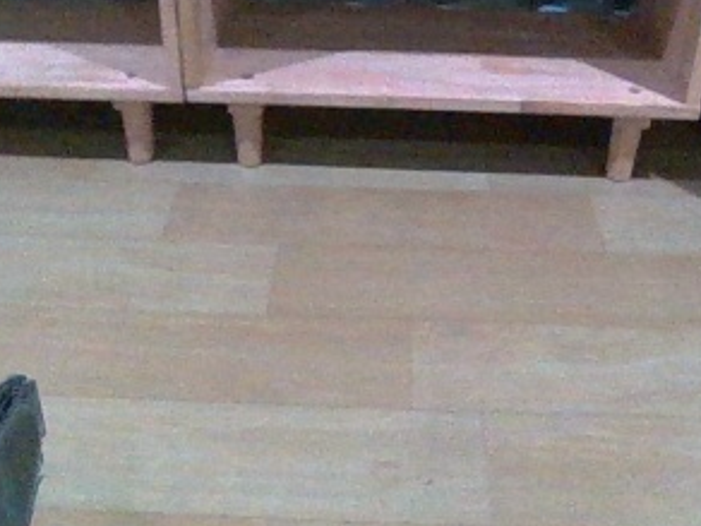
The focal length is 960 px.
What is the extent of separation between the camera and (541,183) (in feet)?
3.835

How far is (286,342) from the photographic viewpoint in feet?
3.052

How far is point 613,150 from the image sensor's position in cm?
114.7

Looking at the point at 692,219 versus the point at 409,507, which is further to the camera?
the point at 692,219

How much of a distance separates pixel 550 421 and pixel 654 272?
0.266 metres

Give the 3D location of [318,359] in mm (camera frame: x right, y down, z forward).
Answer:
(-30, 89, 911)

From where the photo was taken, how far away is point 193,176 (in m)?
1.170

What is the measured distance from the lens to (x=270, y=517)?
2.494ft

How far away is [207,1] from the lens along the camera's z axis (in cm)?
109.3

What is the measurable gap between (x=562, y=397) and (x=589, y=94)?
414 millimetres

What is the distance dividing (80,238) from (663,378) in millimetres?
627

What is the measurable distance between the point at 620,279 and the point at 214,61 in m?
0.556

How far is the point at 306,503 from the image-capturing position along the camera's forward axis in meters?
0.774

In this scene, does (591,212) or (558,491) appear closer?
(558,491)

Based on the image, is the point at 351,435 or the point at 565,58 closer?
the point at 351,435

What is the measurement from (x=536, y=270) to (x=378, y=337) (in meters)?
0.205

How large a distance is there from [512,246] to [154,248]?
15.51 inches

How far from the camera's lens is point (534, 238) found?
1074 millimetres

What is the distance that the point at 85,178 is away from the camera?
1161mm

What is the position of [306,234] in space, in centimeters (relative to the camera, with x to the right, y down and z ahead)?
(-5.0, -3.4, 107.8)

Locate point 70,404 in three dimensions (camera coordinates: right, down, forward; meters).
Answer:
(-0.248, 0.125, 0.858)
